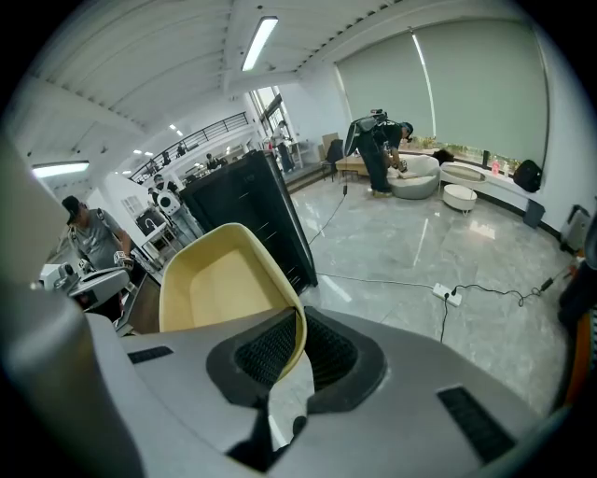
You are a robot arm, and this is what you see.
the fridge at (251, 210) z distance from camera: 2.5 feet.
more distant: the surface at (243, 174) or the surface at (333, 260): The surface at (333, 260).
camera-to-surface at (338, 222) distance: 5.9 feet.
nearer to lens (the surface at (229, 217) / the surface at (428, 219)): The surface at (229, 217).
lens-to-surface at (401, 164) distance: 5.1 feet.
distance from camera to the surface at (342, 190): 8.2 feet.
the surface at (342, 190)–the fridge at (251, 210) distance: 7.1 feet.
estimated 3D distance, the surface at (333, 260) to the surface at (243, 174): 3.5 feet.
